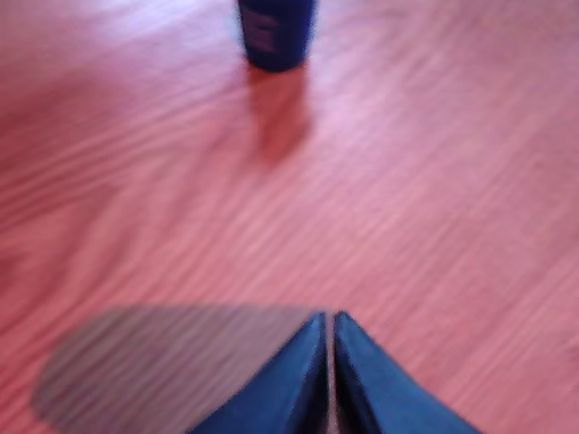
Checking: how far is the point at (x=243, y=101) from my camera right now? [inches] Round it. 8
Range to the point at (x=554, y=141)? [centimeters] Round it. 21
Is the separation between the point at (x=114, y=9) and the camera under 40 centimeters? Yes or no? yes
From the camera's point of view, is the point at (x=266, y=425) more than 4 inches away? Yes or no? no
